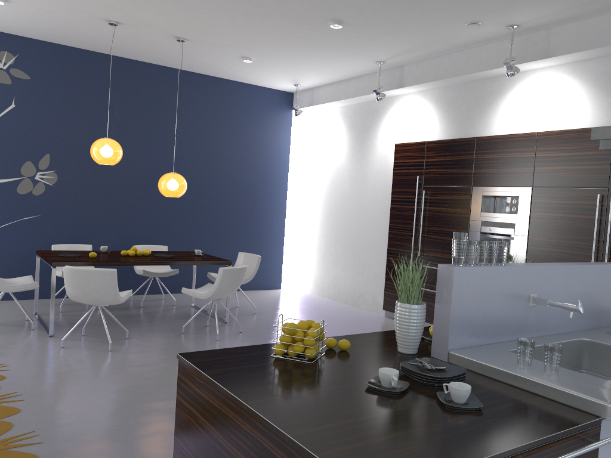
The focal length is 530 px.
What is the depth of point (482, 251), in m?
2.585
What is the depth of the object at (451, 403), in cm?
193.2
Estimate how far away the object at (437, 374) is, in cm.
221.3
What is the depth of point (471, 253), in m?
2.538
